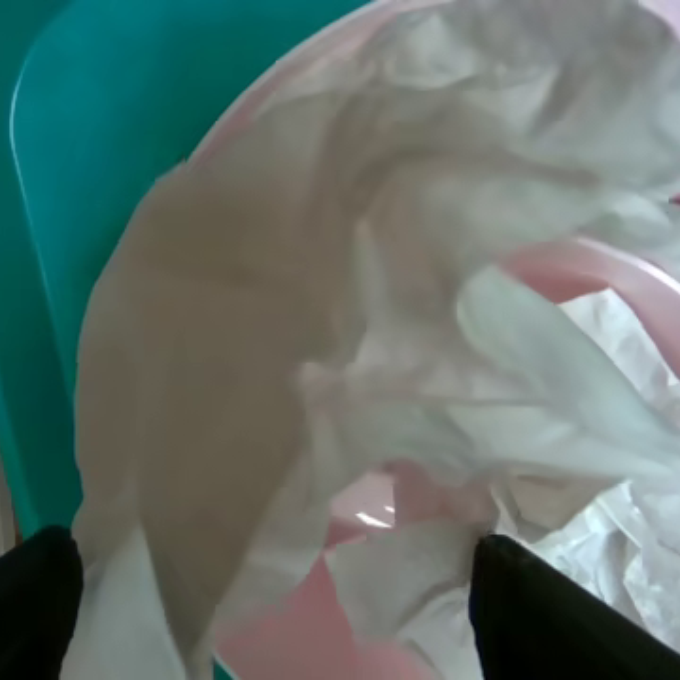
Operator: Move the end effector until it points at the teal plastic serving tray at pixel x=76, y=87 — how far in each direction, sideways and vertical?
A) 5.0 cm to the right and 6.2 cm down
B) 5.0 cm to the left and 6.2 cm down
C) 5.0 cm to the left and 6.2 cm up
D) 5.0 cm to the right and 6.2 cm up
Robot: C
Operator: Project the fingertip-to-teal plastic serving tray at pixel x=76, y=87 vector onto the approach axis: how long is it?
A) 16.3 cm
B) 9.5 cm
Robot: B
